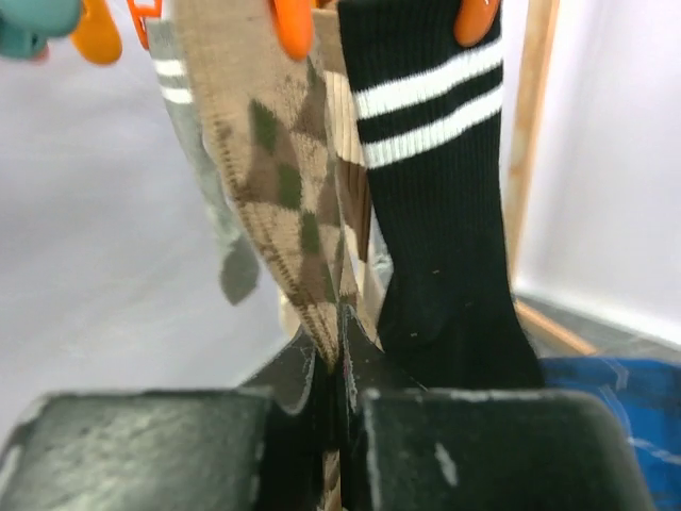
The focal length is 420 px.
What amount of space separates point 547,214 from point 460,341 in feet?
1.502

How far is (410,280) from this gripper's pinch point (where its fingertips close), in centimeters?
4.9

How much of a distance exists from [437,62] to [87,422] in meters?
0.150

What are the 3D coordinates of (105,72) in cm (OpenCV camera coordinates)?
(-22.0, -17.4, 39.0)

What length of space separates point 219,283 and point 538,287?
47.6cm

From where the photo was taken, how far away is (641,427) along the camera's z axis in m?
0.341

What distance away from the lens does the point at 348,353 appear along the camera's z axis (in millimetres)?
98

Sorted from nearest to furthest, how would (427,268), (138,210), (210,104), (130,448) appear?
(130,448) < (210,104) < (427,268) < (138,210)

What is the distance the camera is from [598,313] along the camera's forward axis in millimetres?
584

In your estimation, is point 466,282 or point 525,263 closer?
point 466,282

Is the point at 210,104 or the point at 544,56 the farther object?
the point at 544,56

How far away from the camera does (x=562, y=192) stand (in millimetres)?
548

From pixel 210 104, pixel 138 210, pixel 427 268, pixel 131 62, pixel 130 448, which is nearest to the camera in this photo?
pixel 130 448

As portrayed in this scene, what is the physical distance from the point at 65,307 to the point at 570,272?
2.105ft

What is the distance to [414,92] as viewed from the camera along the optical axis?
14.9cm

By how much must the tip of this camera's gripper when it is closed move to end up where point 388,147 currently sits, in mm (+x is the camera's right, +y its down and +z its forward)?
(21, -62, 9)

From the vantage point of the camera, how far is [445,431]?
1.27 inches

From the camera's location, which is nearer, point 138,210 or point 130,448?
point 130,448

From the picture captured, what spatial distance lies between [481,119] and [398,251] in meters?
0.062

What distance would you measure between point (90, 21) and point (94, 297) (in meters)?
0.381

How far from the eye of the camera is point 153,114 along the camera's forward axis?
17.12 inches

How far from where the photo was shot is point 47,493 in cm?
3.0

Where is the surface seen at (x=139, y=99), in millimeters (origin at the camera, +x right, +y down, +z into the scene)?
(-202, -160, 419)

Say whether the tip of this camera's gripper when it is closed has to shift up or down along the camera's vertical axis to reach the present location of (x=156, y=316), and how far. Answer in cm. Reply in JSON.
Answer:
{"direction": "down", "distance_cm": 5.3}

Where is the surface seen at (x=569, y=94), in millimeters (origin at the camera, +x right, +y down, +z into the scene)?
(271, -190, 482)

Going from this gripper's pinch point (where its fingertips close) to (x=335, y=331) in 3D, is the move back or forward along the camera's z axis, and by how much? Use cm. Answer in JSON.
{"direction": "back", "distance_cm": 3.6}

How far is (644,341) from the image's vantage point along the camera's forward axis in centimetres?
53.8
